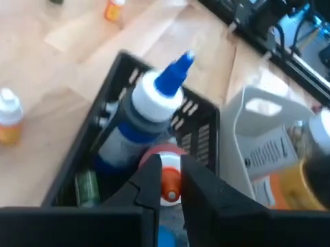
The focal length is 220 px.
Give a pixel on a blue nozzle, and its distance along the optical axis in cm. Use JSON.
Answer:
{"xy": [172, 79], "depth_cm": 11.6}

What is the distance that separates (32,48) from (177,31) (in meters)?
0.24

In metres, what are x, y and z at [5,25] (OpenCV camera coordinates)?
(-0.156, -0.097, 0.208)

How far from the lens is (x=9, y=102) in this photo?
131 millimetres

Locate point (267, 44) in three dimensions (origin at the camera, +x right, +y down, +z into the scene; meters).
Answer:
(0.232, -0.181, 0.520)

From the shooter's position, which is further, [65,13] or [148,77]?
[65,13]

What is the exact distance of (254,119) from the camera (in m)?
0.28

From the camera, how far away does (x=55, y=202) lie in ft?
0.37

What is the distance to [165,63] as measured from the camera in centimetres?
31.4

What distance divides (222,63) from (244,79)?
0.178 ft

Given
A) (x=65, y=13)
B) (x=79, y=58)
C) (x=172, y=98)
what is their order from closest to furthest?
(x=172, y=98), (x=79, y=58), (x=65, y=13)

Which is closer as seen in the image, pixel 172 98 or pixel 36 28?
pixel 172 98

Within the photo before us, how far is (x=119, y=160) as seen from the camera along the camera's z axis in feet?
0.50

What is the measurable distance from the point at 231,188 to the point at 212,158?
0.12 metres

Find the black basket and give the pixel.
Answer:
[78, 158]

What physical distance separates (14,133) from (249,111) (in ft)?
0.77

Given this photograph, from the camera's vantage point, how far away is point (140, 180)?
75mm

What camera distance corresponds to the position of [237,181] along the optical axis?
0.20 metres

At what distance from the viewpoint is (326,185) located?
162 millimetres
